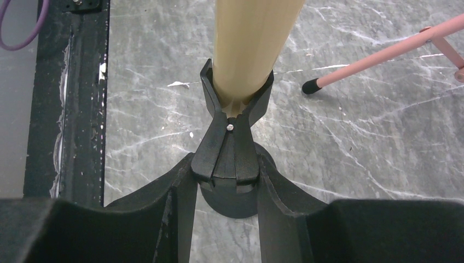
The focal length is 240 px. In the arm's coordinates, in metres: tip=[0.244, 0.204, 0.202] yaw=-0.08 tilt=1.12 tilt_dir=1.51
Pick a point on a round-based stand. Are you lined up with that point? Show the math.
Round-based stand: pixel (232, 204)
Spot straight below the gripper: (227, 160)
Error right in the image: about -0.009 m (measured in the arm's xy plane; from this camera angle, the point appears right of the landing spot)
Error up in the image: about -0.035 m
Image right, in the arm's axes = (cos(yaw), sin(yaw)) = (cos(-0.08), sin(-0.08)) = (0.997, -0.080)
Image up, in the arm's axes = (-sin(yaw), cos(yaw)) = (0.080, 0.997)
Move = error right * image right + error up * image up = -0.009 * (0.997, -0.080) + (-0.035) * (0.080, 0.997) = (-0.012, -0.034) m
New position = tip + move = (0.244, 0.204) + (-0.012, -0.034) = (0.232, 0.170) m
Length of the move = sqrt((-0.012)^2 + (-0.034)^2) = 0.036 m
Lined up (within 0.02 m)? 0.036 >= 0.02, so no
